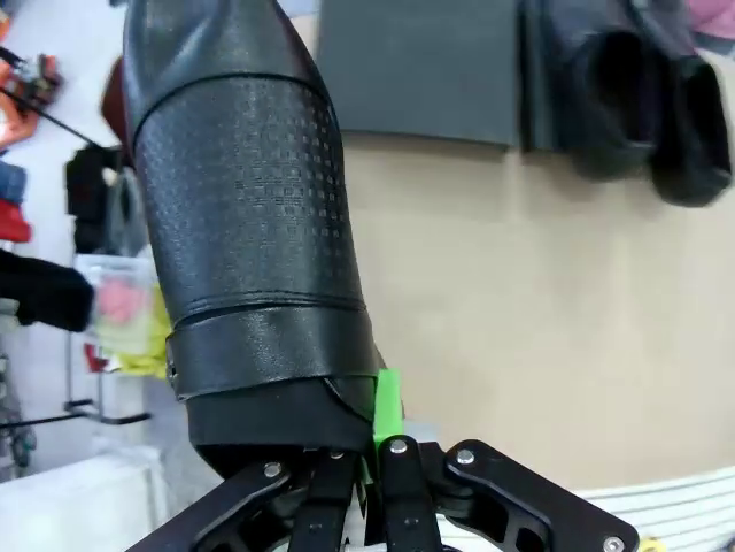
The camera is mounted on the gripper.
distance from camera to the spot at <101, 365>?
1.361 m.
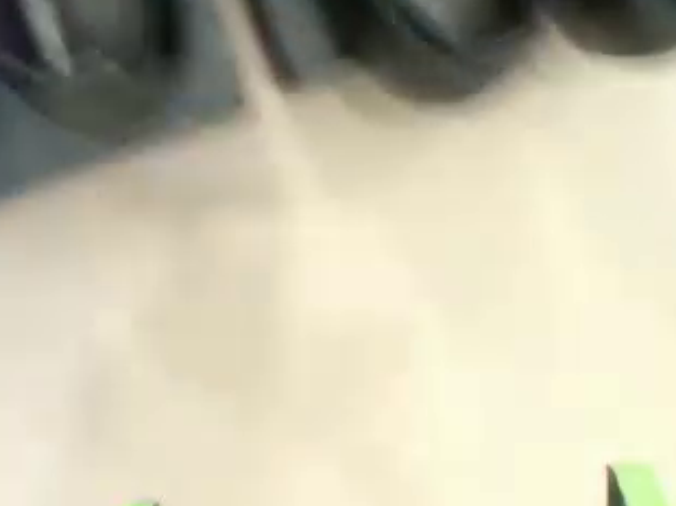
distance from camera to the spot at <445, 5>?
0.297 m.
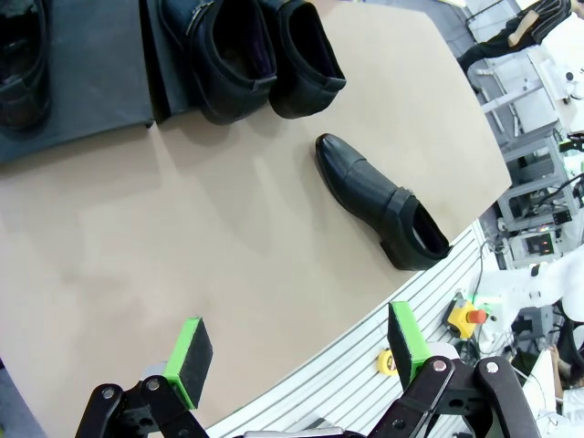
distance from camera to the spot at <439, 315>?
0.786 m.
